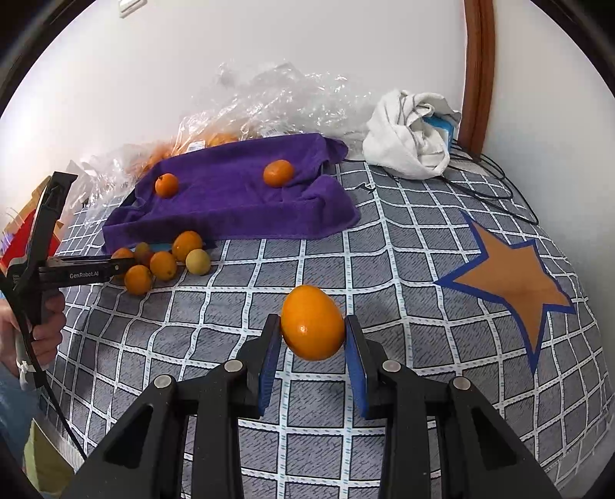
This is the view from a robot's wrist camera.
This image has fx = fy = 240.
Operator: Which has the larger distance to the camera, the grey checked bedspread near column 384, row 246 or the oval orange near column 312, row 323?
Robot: The grey checked bedspread is further away.
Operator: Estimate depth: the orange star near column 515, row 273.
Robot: It's 181 mm away.
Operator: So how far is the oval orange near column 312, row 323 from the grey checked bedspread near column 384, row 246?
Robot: 142 mm
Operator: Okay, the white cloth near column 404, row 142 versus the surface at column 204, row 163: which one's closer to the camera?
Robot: The white cloth near column 404, row 142 is closest.
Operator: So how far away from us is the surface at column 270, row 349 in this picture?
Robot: Estimated at 85 mm.
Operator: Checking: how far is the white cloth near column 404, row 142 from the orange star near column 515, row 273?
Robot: About 213 mm, straight-line.
